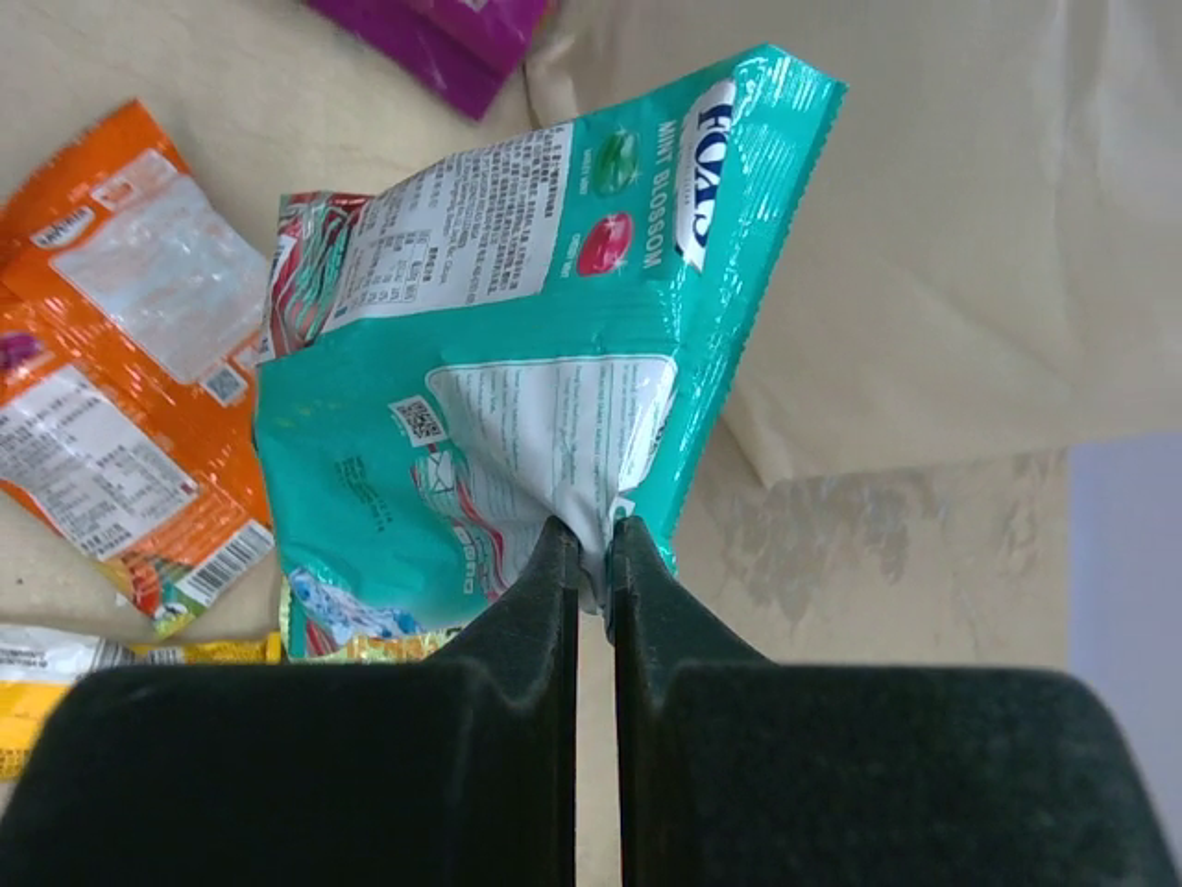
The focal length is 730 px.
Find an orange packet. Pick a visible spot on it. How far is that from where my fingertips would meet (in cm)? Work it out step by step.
Where the fingertips would meet: pixel (597, 530), depth ≈ 15.0 cm
Orange packet: pixel (133, 291), depth ≈ 25.1 cm
Ahead = object depth - fingertip depth = 25.1 - 15.0 = 10.1 cm
Right of the fingertips ≈ -16.3 cm
Down from the fingertips ≈ -7.2 cm
Total distance = √(ahead² + right² + down²) = √(10.1² + (-16.3)² + (-7.2)²) = 20.5 cm
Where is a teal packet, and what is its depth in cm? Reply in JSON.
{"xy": [503, 346], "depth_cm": 14.6}
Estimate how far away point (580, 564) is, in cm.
12.1
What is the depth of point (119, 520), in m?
0.253
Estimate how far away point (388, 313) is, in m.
0.163
